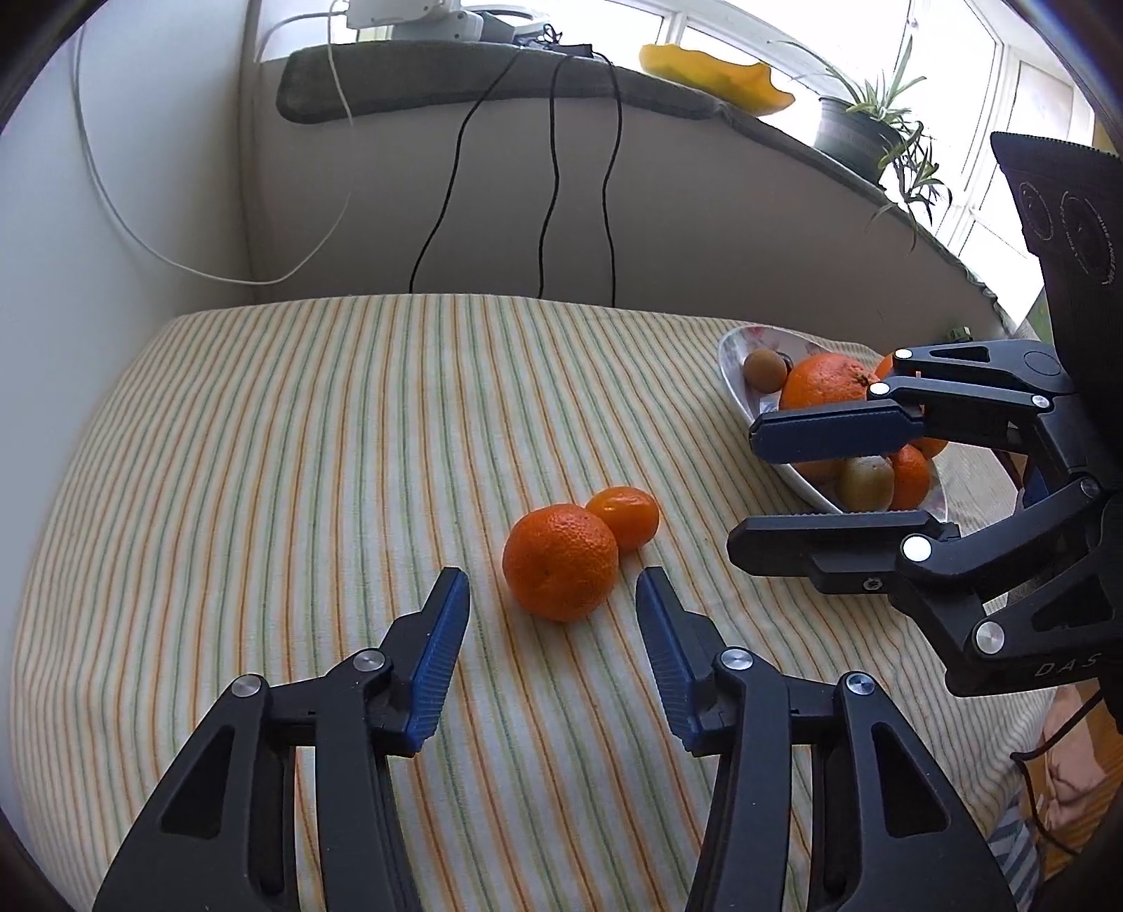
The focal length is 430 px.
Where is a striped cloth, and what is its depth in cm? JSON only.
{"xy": [274, 485], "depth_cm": 14.8}
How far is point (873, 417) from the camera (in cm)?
10.5
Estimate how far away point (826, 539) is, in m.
0.087
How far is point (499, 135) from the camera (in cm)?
29.8
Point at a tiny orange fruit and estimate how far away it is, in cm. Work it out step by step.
Pixel: (629, 511)
Edge pixels: (607, 488), (649, 540)
Span in the image = sqrt((649 - 607)^2 + (540 - 488)^2) = 67 px
Actual span ≈ 2.5 cm
Distance = focal length * actual span / span in the image = 430 * 2.5 / 67 = 16.0 cm
